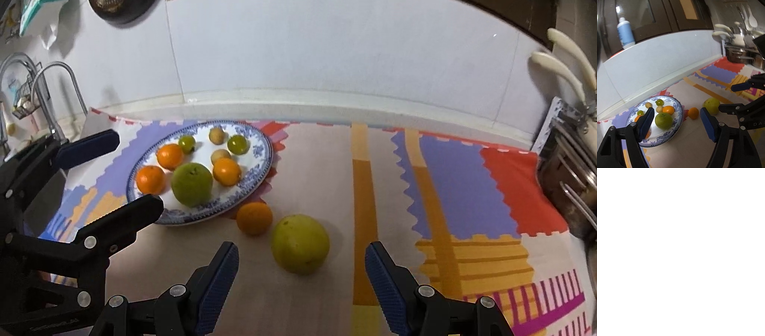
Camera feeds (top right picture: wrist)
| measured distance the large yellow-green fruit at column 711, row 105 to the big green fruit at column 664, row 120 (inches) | 5.0 |
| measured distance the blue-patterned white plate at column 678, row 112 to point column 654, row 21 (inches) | 17.1 |
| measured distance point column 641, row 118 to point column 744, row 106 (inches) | 5.5 |
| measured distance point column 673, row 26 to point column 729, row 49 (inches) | 15.7 |
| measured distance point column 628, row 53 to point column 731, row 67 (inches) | 21.9 |
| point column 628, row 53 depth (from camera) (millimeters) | 241 |
